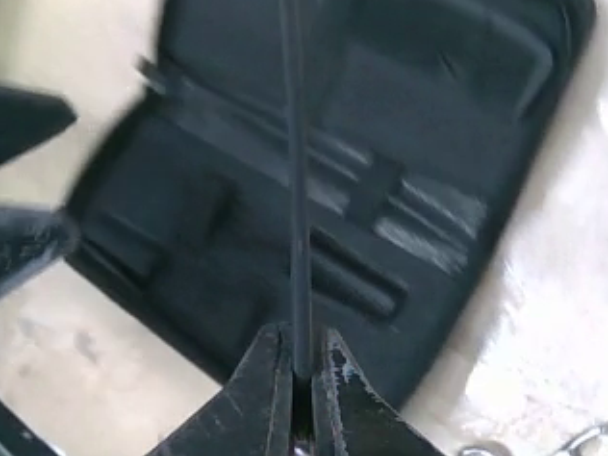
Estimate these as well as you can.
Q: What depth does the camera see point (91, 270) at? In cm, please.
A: 41.7 centimeters
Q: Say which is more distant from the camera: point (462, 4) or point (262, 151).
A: point (262, 151)
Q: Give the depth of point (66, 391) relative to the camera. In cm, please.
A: 44.6 centimeters
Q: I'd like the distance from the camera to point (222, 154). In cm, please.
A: 37.8 centimeters
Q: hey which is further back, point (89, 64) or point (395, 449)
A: point (89, 64)
